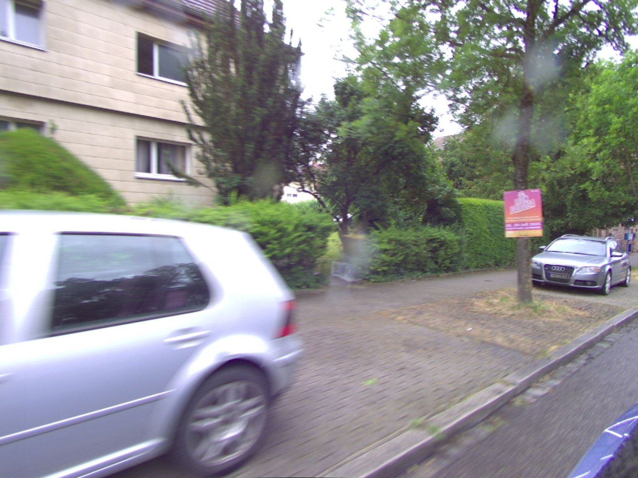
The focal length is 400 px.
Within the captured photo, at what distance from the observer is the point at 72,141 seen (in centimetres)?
936

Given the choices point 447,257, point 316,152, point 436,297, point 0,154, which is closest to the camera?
point 0,154

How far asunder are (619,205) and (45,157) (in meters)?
21.4

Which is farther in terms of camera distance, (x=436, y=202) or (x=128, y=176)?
(x=436, y=202)

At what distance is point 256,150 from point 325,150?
3.10 m

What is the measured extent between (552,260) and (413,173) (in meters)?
4.09

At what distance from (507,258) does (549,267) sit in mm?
5308

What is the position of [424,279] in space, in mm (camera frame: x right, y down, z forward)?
(2735, 1013, 10507)

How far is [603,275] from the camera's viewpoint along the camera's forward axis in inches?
390

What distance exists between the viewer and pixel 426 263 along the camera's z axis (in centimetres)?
1171

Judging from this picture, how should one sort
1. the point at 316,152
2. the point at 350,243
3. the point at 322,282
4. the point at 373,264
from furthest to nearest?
the point at 316,152 → the point at 350,243 → the point at 373,264 → the point at 322,282

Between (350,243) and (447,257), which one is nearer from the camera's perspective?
(350,243)

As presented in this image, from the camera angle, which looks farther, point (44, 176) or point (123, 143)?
point (123, 143)

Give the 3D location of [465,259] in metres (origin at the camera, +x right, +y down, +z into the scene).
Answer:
(4.59, 0.62, 12.68)

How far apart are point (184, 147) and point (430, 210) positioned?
838cm

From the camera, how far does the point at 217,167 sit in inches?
345

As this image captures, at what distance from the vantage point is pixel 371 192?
10.1m

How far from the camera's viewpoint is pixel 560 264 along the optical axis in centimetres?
1009

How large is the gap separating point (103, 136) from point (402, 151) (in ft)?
24.9

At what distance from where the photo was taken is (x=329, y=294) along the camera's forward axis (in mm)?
7830

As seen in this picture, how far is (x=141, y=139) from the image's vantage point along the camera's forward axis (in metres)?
10.9

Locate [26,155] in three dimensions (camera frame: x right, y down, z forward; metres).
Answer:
(-4.39, -1.21, 5.73)

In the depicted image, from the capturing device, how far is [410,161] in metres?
9.82
